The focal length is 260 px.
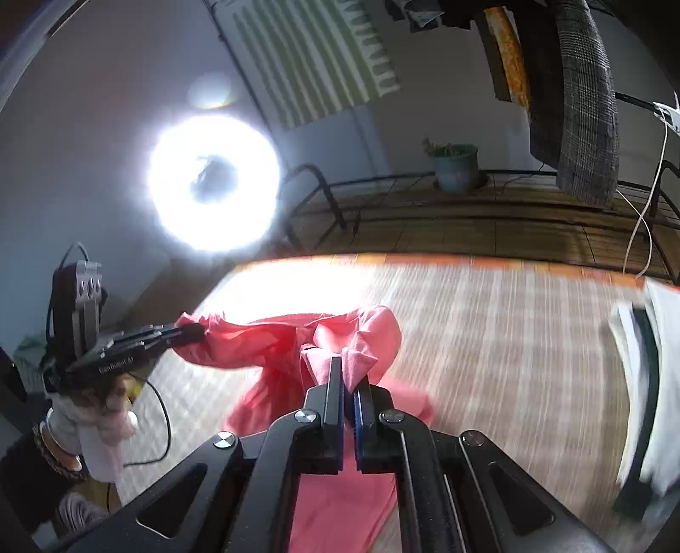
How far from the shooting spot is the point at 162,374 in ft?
1.45

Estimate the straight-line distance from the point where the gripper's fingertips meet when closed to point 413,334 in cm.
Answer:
17.3

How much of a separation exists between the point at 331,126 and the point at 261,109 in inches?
22.30

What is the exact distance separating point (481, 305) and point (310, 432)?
0.27 metres

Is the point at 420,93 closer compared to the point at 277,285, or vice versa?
the point at 277,285

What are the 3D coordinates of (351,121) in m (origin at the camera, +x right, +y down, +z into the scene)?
(0.053, -0.918, 1.154)

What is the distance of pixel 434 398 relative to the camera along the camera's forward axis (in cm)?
21.9

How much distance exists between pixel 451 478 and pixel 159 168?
2.045 feet

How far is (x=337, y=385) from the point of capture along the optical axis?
99mm

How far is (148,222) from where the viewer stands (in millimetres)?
1797

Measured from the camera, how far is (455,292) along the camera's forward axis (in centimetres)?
30.4

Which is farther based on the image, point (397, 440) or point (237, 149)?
point (237, 149)

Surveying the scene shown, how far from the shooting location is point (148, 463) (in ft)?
0.88

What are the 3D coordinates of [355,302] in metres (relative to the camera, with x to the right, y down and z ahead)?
(0.019, 0.008, 0.361)

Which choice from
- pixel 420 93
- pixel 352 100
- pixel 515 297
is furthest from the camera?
pixel 420 93

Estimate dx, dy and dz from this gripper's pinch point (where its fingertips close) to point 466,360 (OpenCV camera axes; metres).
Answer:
(0.124, 0.028, 0.107)

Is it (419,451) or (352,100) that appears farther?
(352,100)

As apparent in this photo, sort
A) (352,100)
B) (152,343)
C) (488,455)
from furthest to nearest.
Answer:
(352,100) → (152,343) → (488,455)

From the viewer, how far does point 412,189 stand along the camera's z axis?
0.79 metres

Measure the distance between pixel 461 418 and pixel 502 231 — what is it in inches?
34.75

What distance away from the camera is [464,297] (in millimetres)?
292

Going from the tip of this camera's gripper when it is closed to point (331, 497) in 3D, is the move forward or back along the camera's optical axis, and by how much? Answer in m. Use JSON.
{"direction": "forward", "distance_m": 0.051}

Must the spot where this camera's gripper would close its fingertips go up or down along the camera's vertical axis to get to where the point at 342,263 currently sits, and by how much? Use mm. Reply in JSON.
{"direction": "up", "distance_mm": 91}

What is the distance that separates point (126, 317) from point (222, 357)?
2.42 m

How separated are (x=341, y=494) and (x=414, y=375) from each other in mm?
135

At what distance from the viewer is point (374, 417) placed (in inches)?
3.26

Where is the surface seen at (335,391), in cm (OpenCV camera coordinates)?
(-0.2, 3.6, 9.6)
